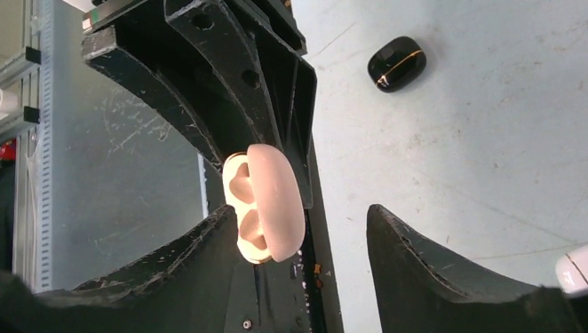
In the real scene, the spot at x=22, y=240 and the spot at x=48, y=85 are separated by 28.3 cm, point to point.
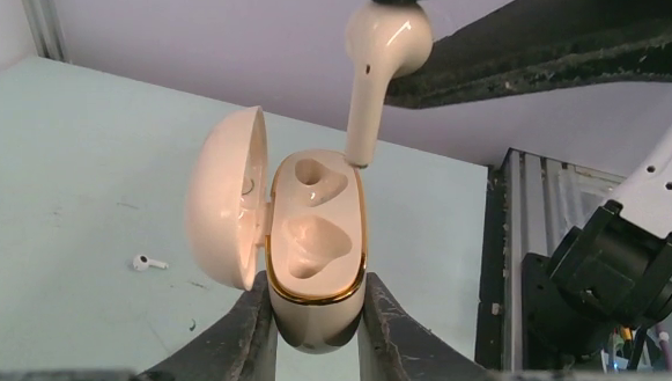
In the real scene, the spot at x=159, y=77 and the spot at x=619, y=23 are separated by 79.2 cm, point to point.
